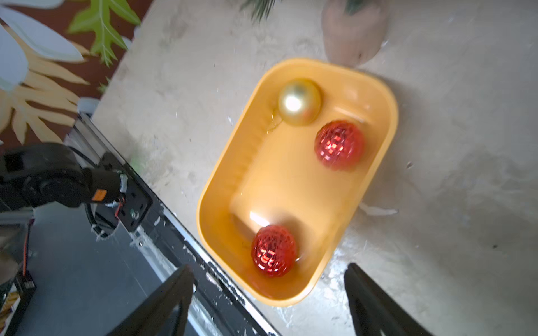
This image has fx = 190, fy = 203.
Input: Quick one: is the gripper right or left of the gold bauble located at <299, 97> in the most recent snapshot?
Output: left
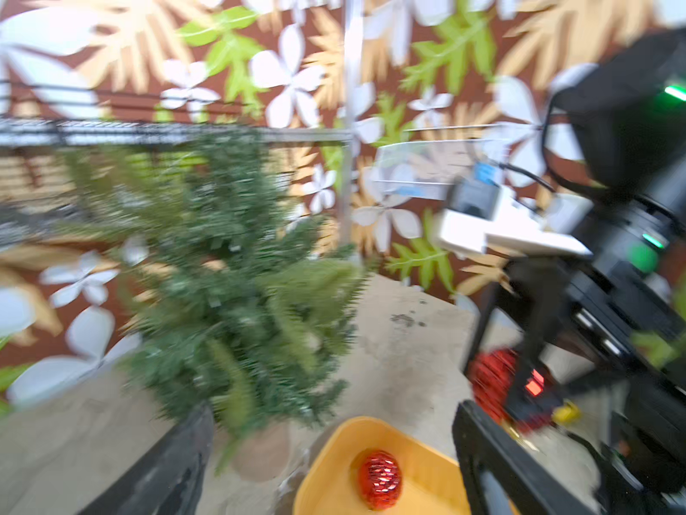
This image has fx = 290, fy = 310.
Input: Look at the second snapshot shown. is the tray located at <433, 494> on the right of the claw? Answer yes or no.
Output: yes
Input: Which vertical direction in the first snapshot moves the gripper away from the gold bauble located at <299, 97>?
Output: down
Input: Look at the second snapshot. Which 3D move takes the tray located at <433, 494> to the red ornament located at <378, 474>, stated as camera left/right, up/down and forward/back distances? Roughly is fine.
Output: 71 mm left, 37 mm up, 20 mm back
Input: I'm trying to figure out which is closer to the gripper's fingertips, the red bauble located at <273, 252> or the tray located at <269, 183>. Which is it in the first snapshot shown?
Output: the red bauble
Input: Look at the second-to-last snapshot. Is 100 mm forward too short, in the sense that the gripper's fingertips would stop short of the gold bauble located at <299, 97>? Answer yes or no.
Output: yes
